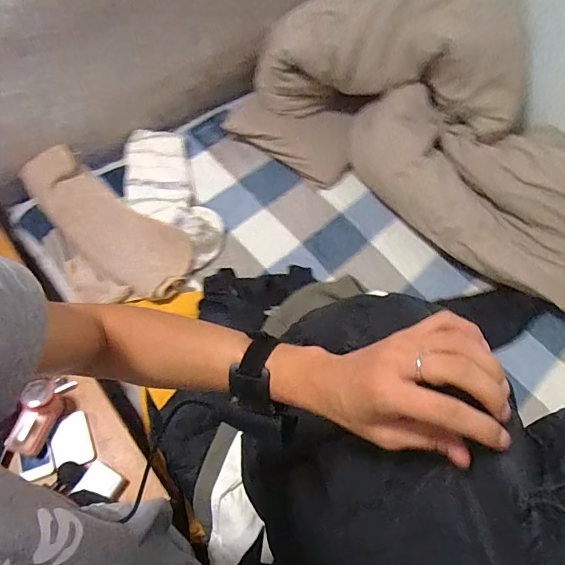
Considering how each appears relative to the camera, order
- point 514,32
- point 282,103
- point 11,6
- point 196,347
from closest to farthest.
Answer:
point 196,347, point 11,6, point 514,32, point 282,103

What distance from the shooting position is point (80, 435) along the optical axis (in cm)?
81.3

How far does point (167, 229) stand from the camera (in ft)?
3.981

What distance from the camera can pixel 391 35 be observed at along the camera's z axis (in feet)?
4.057

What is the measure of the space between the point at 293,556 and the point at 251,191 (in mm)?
1068

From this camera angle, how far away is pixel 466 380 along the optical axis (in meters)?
0.259

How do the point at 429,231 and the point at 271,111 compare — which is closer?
the point at 429,231

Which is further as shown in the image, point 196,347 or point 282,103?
point 282,103

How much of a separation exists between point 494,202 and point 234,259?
2.447ft

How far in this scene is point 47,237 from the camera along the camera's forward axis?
1220 mm

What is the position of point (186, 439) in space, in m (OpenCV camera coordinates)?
(-0.205, 0.334, 0.877)

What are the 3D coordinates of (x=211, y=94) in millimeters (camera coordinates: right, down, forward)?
(-245, -623, 1544)

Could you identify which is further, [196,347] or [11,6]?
[11,6]

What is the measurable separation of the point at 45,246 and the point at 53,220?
0.079 metres

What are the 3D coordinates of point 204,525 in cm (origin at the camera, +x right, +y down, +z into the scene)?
(-16.5, 51.3, 85.2)

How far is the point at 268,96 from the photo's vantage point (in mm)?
1389

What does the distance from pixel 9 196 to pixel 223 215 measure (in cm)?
66.4

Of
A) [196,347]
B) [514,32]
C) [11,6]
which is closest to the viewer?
[196,347]

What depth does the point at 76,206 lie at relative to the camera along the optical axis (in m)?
1.227

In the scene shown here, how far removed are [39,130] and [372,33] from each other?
973mm

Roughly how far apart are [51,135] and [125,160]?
0.696 feet

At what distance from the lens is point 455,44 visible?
117.4cm

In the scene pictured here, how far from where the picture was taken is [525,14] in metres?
1.201
